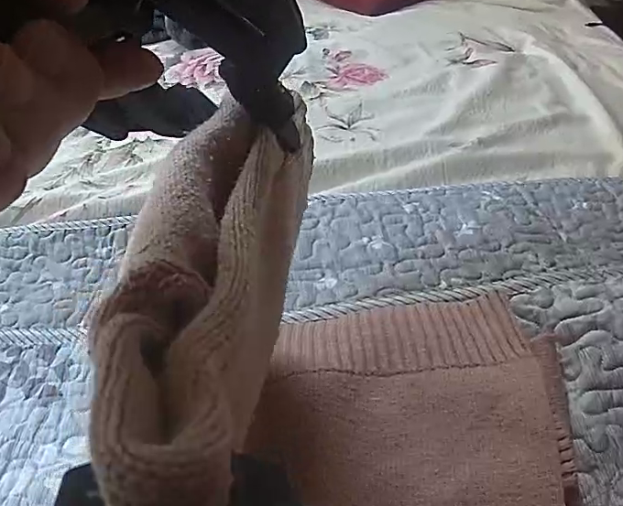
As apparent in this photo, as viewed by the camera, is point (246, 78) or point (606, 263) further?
point (606, 263)

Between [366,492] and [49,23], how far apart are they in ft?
0.86

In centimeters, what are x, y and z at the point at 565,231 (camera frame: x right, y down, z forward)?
(23.7, -2.2, 48.2)

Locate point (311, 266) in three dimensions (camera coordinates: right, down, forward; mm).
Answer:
(0, 12, 499)

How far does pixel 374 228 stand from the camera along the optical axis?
0.51 metres

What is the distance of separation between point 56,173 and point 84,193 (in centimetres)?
11.1

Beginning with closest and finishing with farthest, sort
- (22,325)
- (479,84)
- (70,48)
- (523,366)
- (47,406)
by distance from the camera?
(70,48) < (523,366) < (47,406) < (22,325) < (479,84)

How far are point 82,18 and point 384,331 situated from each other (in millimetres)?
305

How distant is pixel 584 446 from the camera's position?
0.30 meters

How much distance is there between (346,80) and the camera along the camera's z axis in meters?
0.81

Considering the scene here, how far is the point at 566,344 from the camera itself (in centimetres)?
37.3

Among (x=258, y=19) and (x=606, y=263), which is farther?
(x=606, y=263)

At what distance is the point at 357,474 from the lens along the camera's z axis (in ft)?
0.96

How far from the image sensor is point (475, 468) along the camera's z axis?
0.935ft

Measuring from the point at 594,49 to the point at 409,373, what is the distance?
85.3 cm

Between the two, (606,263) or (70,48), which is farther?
(606,263)

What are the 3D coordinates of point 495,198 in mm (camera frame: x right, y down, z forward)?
(181, -53, 528)

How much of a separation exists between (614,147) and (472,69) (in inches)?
10.84

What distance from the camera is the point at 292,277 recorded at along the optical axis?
491 millimetres

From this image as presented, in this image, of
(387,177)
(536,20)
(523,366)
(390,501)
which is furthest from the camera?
(536,20)

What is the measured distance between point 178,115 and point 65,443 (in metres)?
0.26

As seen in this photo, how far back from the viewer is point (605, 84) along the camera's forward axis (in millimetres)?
765

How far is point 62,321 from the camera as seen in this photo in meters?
0.47
